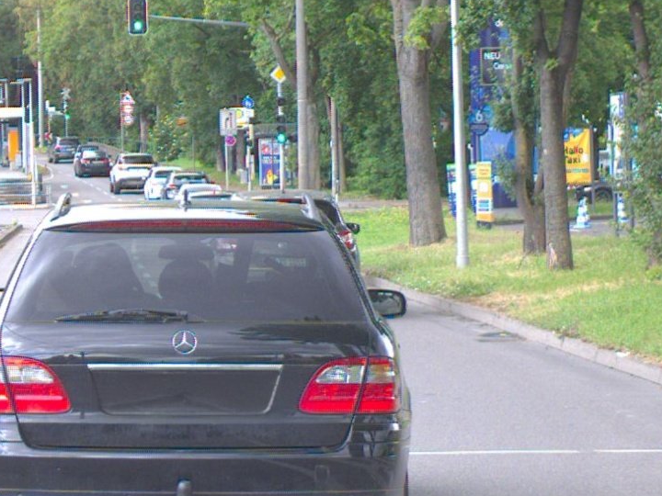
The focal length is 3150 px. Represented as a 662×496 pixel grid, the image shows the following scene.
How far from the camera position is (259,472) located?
11.4 meters

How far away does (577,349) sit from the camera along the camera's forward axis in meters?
29.6

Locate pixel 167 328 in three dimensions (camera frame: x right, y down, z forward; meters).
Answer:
(-0.59, 0.29, 11.49)

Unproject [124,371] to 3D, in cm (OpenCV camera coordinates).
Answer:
(-75, 45, 1148)

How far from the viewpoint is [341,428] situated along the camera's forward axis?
11567mm

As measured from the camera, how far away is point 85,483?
37.6 feet

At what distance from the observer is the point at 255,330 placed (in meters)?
11.6

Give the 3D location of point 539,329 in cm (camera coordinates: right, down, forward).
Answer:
(215, 84, 3287)

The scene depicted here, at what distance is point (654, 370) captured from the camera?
1018 inches

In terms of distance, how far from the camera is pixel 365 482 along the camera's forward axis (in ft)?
38.1

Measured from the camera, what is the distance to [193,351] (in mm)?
11588

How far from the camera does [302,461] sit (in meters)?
11.5
